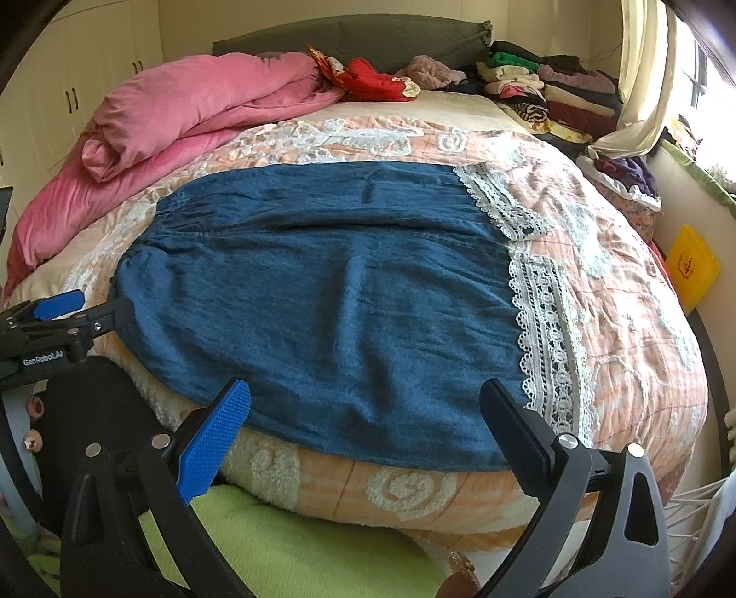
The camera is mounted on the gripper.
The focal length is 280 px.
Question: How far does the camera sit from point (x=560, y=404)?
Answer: Measured from the camera, point (x=560, y=404) is 16.0 cm away.

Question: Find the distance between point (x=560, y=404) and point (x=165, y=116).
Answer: The distance from point (x=560, y=404) to point (x=165, y=116) is 78.0 cm.

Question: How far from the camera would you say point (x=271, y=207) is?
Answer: The distance from the camera to point (x=271, y=207) is 32.0 cm.

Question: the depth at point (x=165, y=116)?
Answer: The camera sees point (x=165, y=116) at a depth of 39.2 cm.

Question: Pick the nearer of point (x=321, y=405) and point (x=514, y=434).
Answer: Between point (x=514, y=434) and point (x=321, y=405), the nearer to the camera turns out to be point (x=514, y=434).

